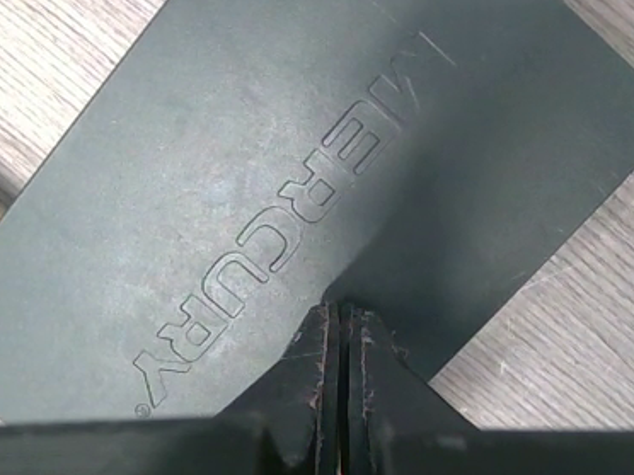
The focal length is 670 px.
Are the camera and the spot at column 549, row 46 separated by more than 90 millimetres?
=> Yep
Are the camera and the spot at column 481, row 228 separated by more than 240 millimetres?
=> Nope
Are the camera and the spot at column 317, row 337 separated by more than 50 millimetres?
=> Yep
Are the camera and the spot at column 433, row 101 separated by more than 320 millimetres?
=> Nope
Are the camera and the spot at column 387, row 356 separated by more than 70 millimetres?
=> Yep
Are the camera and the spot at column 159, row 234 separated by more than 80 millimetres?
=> Yep
